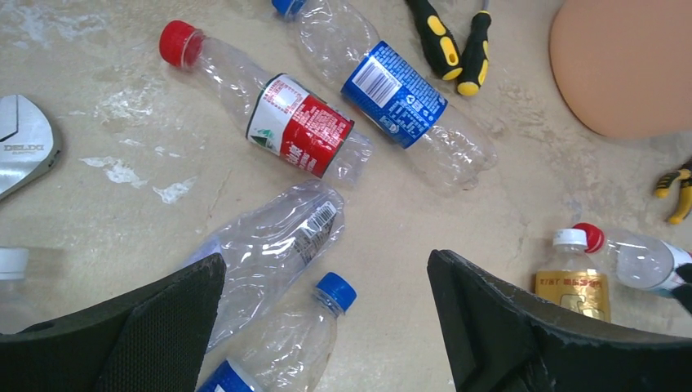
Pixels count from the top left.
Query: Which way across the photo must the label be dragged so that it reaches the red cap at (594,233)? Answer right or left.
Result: right
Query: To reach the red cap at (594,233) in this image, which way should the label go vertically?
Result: down
